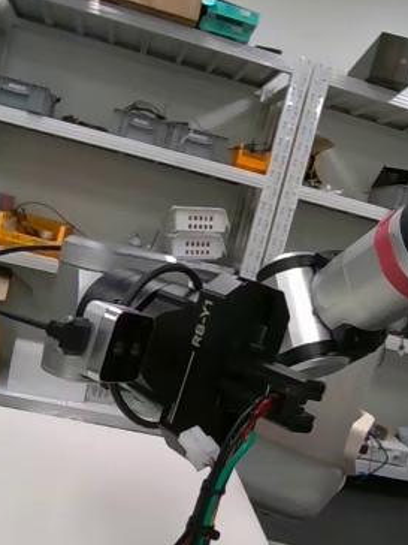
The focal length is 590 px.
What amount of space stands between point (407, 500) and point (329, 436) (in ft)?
5.56

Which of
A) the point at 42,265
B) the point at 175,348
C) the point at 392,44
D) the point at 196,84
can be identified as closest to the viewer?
the point at 175,348

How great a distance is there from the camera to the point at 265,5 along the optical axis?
10.791 ft

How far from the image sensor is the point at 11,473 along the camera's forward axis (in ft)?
2.60

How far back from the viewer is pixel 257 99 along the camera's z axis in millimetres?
3290

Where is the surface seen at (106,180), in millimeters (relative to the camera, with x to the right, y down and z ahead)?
(-506, -469, 3130)

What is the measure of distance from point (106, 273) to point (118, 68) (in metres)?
2.97

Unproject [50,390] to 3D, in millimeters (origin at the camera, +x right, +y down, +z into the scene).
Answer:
(-726, 554, 2707)

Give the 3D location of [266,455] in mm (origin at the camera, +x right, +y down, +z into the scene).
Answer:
(209, 611, 1902)

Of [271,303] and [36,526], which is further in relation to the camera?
[36,526]

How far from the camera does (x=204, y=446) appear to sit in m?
0.30

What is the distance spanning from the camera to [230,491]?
0.92 m

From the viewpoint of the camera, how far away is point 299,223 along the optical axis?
3274 millimetres

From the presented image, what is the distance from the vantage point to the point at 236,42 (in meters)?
3.02

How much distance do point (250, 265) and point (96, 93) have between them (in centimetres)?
121.1

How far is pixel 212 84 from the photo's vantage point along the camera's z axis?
3.26 meters

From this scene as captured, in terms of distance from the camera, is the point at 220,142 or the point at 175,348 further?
the point at 220,142

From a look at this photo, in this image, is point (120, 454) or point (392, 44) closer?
point (120, 454)

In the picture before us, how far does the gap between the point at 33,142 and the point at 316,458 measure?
2.13 metres

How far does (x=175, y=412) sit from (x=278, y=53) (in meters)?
3.07

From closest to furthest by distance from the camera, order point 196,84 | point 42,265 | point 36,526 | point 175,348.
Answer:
point 175,348 < point 36,526 < point 42,265 < point 196,84

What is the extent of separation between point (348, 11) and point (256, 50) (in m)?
0.69

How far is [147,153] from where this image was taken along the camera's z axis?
9.350 feet
